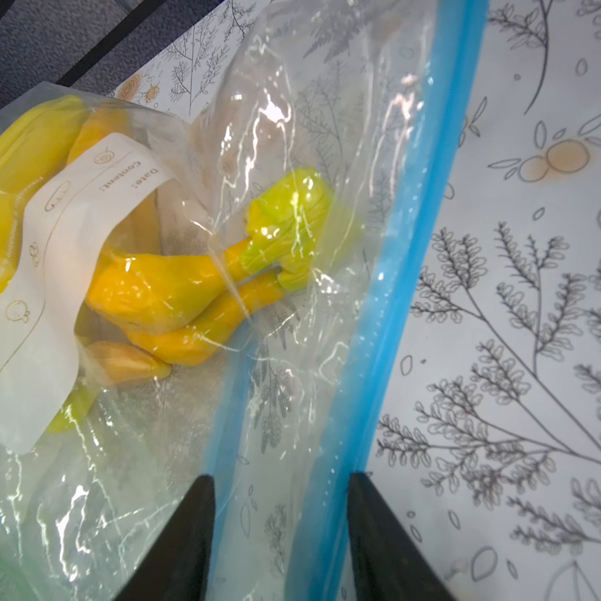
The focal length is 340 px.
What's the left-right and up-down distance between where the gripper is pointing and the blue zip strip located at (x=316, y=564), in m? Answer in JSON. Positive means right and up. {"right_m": 0.014, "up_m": -0.045}
